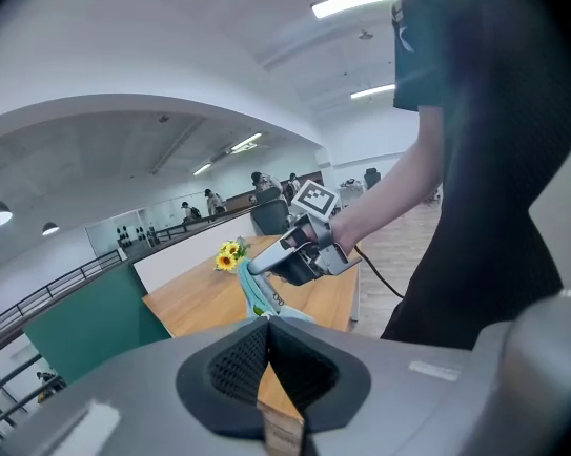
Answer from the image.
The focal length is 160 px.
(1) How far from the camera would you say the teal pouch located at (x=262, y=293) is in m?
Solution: 0.24 m
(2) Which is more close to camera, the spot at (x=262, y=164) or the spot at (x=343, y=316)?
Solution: the spot at (x=343, y=316)
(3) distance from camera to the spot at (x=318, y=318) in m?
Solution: 0.40 m
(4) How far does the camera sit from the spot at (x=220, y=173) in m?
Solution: 5.46 m
